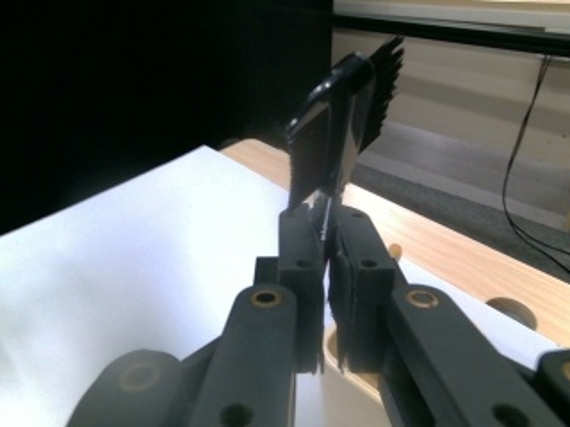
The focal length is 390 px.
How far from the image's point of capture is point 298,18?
1.226 metres

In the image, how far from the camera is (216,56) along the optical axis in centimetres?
109.0

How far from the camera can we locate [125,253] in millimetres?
494

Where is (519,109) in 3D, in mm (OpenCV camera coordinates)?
(777, -345, 1271)

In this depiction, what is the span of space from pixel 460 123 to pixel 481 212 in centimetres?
36.6

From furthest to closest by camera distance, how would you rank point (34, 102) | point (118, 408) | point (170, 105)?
point (170, 105) > point (34, 102) > point (118, 408)

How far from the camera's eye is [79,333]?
0.399 meters

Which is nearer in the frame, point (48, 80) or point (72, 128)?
point (48, 80)

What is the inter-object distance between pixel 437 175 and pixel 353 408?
1.676 metres

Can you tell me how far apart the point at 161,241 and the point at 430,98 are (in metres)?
1.305

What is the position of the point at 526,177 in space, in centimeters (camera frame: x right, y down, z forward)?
(89.8, -13.6, 142.7)

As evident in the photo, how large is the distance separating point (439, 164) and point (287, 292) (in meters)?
1.825

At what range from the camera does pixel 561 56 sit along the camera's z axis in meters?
0.816

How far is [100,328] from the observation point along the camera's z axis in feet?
1.322

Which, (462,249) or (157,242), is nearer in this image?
(462,249)

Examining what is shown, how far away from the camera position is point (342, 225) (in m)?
0.097

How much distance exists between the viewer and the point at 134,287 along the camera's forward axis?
445 mm

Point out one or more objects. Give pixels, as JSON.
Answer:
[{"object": "black utensil", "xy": [341, 125]}]
